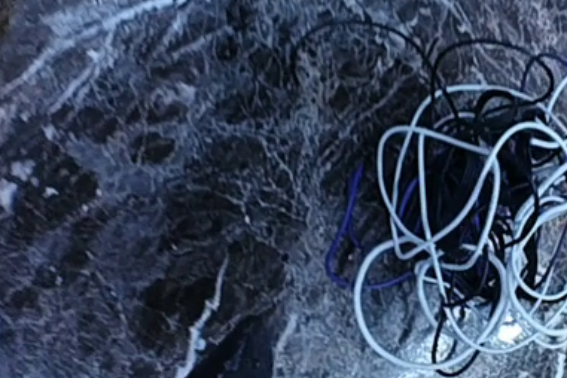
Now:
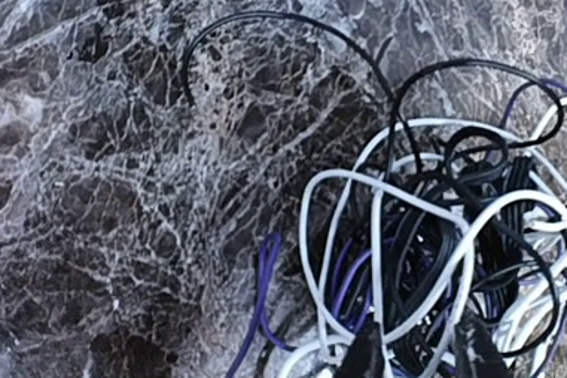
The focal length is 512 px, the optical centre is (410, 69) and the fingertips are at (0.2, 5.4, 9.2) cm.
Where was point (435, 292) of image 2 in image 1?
[469, 204]
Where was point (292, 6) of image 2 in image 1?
[364, 18]
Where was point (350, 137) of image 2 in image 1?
[410, 107]
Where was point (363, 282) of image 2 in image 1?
[415, 199]
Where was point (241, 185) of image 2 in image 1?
[334, 139]
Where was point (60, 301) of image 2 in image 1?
[208, 218]
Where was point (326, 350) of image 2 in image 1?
[398, 248]
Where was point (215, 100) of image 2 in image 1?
[314, 83]
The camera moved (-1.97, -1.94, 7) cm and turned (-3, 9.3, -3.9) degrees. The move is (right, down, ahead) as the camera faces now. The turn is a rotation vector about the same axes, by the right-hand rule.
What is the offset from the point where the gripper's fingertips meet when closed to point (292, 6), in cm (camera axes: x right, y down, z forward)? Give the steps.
In image 1: (364, 18)
Lens distortion: small
Without the rotation = (364, 18) rotated by (3, -9.3, 3.9) degrees = (282, -17)
Parallax in y = -17 − 6 = -23 px
Pixels from centre = -17 − 69 = -86 px
Depth = (focal length × move down − pixels from centre × move ahead) ÷ parallax = (512 × (-1.94) − (-86) × 7) ÷ (-23) = (-993.28 − (-602)) ÷ (-23) = -391.28 ÷ (-23) = 17.0 cm
Right of the camera = (x − centre x) × depth ÷ focal length = (292 − 410) × 17.0 ÷ 512 = -3.9 cm
Down from the camera = (y − centre y) × depth ÷ focal length = (6 − 69) × 17.0 ÷ 512 = -2.1 cm
Offset = (right, down, depth) − fingertips = (-3.9, -2.1, 17.0) − (0.2, 5.4, 9.2) = (-4.1, -7.5, 7.8) cm
Would the fingertips close on that exact spot? no
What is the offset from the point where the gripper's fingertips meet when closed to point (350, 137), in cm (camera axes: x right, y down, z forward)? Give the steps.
In image 1: (410, 107)
Lens distortion: small
Without the rotation = (410, 107) rotated by (3, -9.3, 3.9) degrees = (325, 77)
Parallax in y = 77 − 137 = -60 px
Pixels from centre = 77 − 69 = 8 px
Depth = (focal length × move down − pixels from centre × move ahead) ÷ parallax = (512 × (-1.94) − 8 × 7) ÷ (-60) = (-993.28 − 56) ÷ (-60) = -1049.28 ÷ (-60) = 17.5 cm
Right of the camera = (x − centre x) × depth ÷ focal length = (350 − 410) × 17.5 ÷ 512 = -2.1 cm
Down from the camera = (y − centre y) × depth ÷ focal length = (137 − 69) × 17.5 ÷ 512 = 2.3 cm
Offset = (right, down, depth) − fingertips = (-2.1, 2.3, 17.5) − (0.2, 5.4, 9.2) = (-2.3, -3.1, 8.3) cm
Would the fingertips close on that exact spot? no
